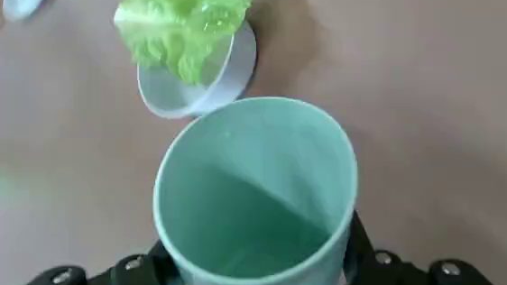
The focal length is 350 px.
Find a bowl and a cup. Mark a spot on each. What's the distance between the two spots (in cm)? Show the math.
Bowl: at (171, 98), depth ≈ 31.3 cm
Cup: at (255, 187), depth ≈ 15.9 cm
Difference across the image ≈ 9.8 cm
Depth difference = 31.3 - 15.9 = 15.4 cm
Straight-line distance = √(difference across the image² + depth difference²) = √(9.8² + 15.4²) = 18.3 cm
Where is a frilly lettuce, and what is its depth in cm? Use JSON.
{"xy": [189, 2], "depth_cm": 29.7}
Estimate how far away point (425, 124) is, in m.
0.223
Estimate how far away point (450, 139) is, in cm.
21.3
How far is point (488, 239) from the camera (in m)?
0.191
